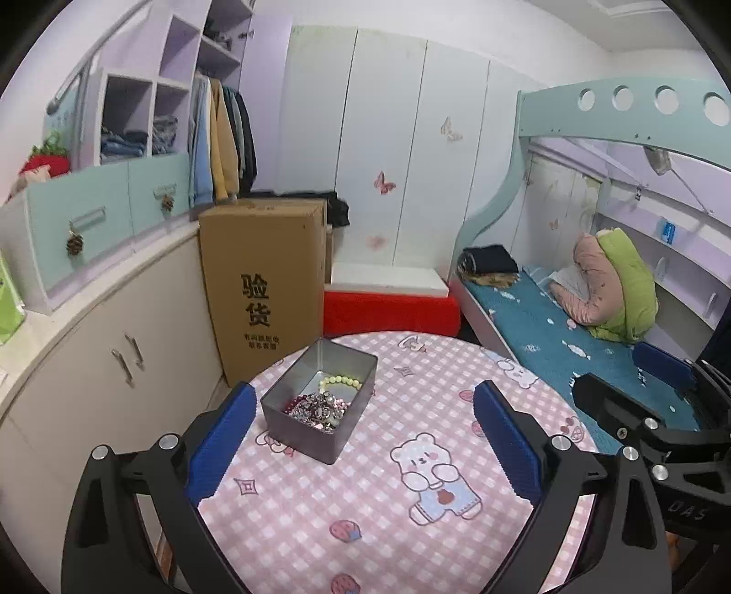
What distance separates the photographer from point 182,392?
81.3 centimetres

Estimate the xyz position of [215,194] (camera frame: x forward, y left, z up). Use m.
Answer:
(0.945, 0.602, 0.443)

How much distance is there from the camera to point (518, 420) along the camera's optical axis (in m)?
0.081

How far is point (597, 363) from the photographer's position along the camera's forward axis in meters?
0.950

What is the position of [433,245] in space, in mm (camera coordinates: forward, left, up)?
(1698, -409, 380)

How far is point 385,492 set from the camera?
0.267 meters

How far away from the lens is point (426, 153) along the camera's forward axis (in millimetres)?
1414

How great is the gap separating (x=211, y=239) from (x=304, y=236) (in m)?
0.348

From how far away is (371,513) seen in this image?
0.797 feet

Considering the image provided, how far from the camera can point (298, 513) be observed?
23.3 centimetres

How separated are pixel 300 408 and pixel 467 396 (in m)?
0.252

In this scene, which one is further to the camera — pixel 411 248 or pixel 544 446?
pixel 411 248

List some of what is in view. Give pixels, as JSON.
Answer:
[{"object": "pale green bead bracelet", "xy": [341, 380]}]

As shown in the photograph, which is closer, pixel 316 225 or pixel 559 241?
pixel 316 225

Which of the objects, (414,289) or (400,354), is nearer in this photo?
(400,354)

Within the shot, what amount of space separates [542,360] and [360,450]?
37.13 inches

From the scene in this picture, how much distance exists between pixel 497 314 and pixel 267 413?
1214 millimetres

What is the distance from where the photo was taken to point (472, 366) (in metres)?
0.474
